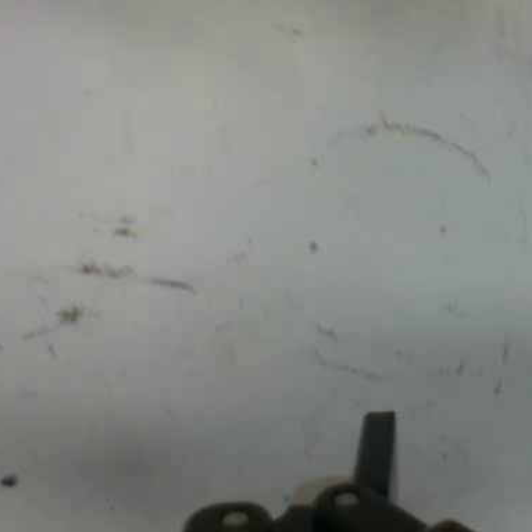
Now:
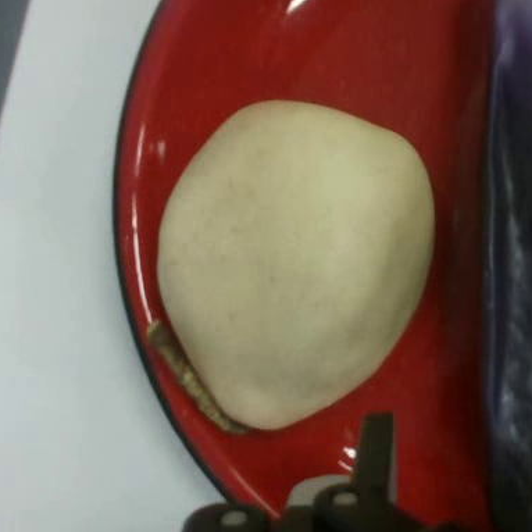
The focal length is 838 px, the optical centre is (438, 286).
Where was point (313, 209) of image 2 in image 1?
out of view
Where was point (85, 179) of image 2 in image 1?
out of view
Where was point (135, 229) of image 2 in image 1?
out of view
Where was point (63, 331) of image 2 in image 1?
out of view
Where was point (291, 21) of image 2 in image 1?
out of view
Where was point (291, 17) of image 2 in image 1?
out of view
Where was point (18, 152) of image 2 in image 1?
out of view
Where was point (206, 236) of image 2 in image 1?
out of view
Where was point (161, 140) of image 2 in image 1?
out of view
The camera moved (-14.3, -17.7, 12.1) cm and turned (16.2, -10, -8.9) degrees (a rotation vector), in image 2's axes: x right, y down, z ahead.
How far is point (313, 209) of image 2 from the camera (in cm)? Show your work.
Match in image 1: out of view, so can't triangulate
Estimated depth ≈ 20.5 cm
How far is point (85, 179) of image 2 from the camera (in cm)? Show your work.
Match in image 1: out of view, so can't triangulate
Estimated depth ≈ 27.3 cm
